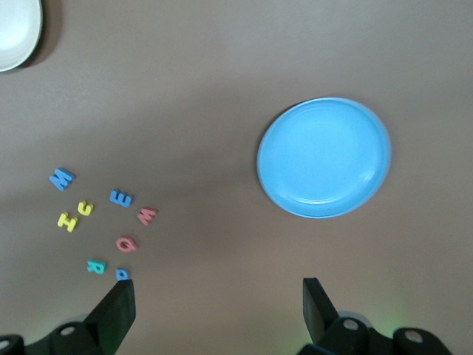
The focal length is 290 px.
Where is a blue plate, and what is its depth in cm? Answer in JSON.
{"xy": [324, 154], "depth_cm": 45.6}
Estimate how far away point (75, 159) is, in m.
0.496
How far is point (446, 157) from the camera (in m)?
0.448
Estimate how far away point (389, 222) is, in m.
0.502
